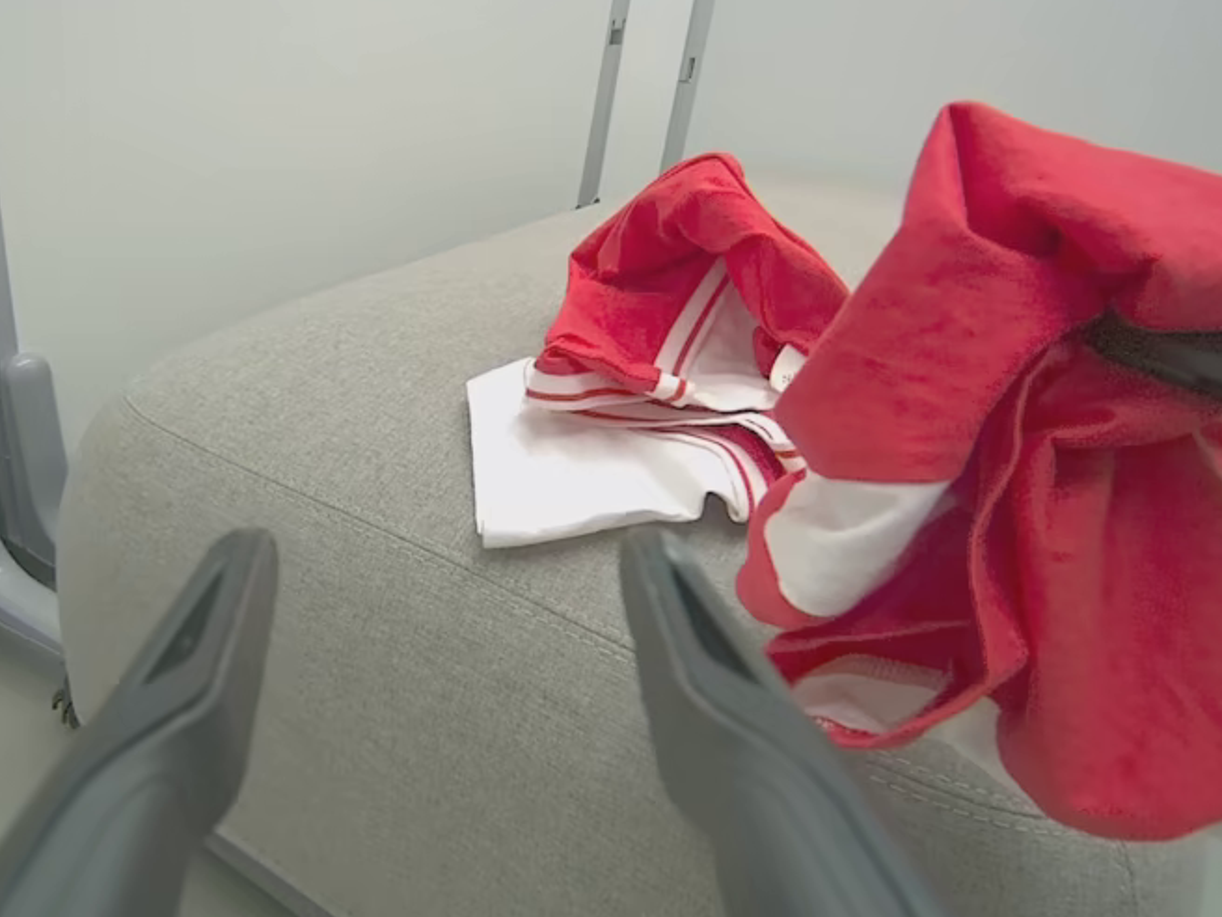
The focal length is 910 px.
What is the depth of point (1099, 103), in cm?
106.9
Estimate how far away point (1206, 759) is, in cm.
16.9
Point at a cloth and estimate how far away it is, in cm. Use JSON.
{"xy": [1003, 541], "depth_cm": 17.9}
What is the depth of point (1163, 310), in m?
0.156
